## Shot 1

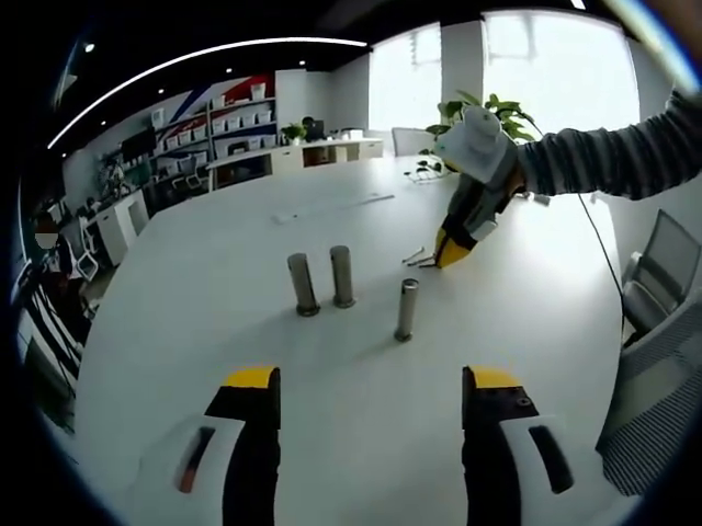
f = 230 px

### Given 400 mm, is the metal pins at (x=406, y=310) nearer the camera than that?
Yes

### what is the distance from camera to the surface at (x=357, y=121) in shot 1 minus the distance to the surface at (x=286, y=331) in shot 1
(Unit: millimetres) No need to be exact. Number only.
3849

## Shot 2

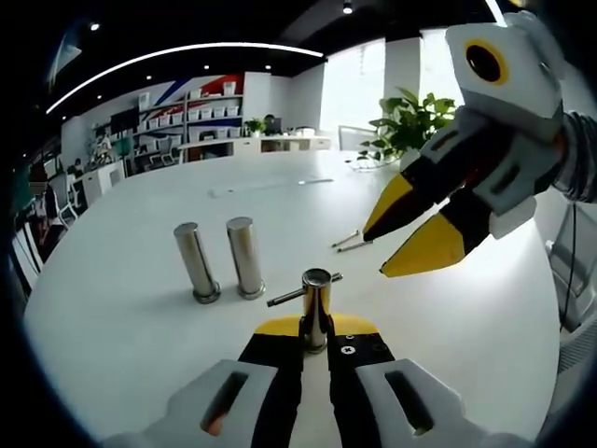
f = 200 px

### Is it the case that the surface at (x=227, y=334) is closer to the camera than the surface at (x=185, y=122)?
Yes

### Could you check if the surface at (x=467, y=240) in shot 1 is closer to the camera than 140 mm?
No

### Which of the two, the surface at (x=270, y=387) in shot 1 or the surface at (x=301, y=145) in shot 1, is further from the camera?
surface at (x=301, y=145) in shot 1

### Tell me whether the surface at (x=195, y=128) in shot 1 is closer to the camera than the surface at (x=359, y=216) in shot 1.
No

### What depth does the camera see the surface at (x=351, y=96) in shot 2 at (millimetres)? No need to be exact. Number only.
3031

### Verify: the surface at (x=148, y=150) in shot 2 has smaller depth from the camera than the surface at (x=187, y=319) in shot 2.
No

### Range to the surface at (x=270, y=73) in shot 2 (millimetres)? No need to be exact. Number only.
4102

